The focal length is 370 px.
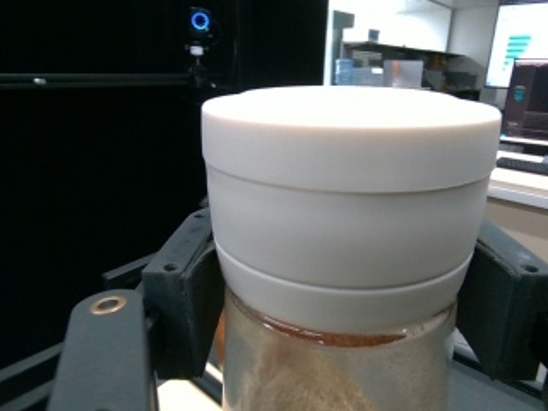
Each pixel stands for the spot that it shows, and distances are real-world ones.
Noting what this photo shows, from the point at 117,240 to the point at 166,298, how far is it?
1.31 m

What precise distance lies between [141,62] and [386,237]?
4.222 feet

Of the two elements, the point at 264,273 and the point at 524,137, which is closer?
the point at 264,273

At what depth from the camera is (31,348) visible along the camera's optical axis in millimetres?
1172

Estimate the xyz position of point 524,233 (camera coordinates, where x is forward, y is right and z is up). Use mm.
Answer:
(1316, 934, -105)

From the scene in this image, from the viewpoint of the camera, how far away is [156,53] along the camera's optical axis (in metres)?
1.21

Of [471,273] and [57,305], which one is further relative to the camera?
[57,305]

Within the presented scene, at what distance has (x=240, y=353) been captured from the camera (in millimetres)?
80

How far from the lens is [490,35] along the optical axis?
3.65 m

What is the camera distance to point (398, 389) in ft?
0.23

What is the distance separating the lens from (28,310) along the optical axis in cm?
113.7

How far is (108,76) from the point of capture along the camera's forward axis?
112.0cm

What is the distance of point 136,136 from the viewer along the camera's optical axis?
4.089ft

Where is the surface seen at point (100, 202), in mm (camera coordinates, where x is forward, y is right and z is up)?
(1214, -549, 8)

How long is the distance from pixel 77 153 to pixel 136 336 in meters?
1.22

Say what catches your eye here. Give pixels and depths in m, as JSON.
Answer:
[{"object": "white lid", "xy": [348, 180], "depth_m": 0.056}]

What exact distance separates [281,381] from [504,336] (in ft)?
0.15

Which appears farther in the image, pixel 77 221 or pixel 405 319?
pixel 77 221
